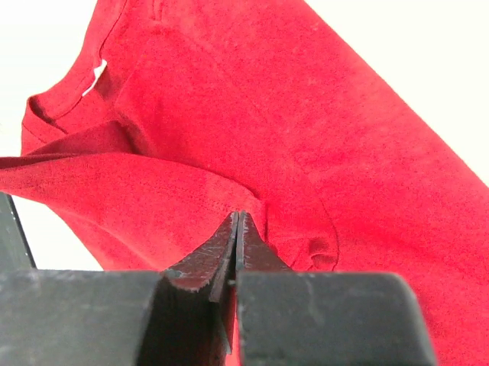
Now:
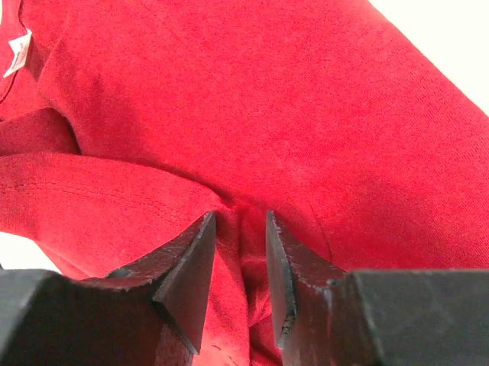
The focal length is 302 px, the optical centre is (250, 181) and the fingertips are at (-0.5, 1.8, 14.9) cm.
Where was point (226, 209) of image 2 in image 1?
[256, 200]
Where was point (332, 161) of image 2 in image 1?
[337, 167]
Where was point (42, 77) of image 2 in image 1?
[119, 97]
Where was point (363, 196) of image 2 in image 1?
[359, 192]
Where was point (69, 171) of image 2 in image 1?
[135, 169]
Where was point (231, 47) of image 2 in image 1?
[267, 85]
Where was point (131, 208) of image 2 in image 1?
[181, 200]
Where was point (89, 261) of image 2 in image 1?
[142, 242]
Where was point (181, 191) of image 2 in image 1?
[222, 187]
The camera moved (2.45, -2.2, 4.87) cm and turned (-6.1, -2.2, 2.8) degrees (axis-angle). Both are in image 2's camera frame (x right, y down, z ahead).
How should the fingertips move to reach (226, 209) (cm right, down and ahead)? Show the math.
In image 1: (256, 200)
Lens distortion: small
Without the rotation = (256, 200) rotated by (6.1, 2.2, -2.8) degrees = (268, 167)
Parallax in x = 268 - 226 = 42 px
Pixels from centre = 268 - 250 = 18 px
Depth = (focal length * move right - pixels from centre * move ahead) / parallax = (302 * 2.45 - 18 * 4.87) / 42 = (739.9 - 87.66) / 42 = 652.24 / 42 = 15.5 cm
Right of the camera = (x - centre x) * depth / focal length = (226 - 250) * 15.5 / 302 = -1.2 cm
Down from the camera = (y - centre y) * depth / focal length = (209 - 181) * 15.5 / 302 = 1.4 cm
From the fingertips = (right, down, depth) - fingertips = (-1.2, 1.4, 15.5) - (-0.5, 1.8, 14.9) = (-0.7, -0.4, 0.6) cm
Between the fingers? maybe
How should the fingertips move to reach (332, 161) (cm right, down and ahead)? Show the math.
In image 1: (337, 167)
Lens distortion: small
Without the rotation = (337, 167) rotated by (6.1, 2.2, -2.8) degrees = (349, 129)
Parallax in y = 129 - 161 = -32 px
Pixels from centre = 129 - 181 = -52 px
Depth = (focal length * move down - pixels from centre * move ahead) / parallax = (302 * (-2.2) - (-52) * 4.87) / (-32) = (-664.4 - (-253.24)) / (-32) = -411.16 / (-32) = 12.8 cm
Right of the camera = (x - centre x) * depth / focal length = (332 - 250) * 12.8 / 302 = 3.5 cm
Down from the camera = (y - centre y) * depth / focal length = (161 - 181) * 12.8 / 302 = -0.8 cm
From the fingertips = (right, down, depth) - fingertips = (3.5, -0.8, 12.8) - (-0.5, 1.8, 14.9) = (4.0, -2.6, -2.1) cm
Between the fingers? no
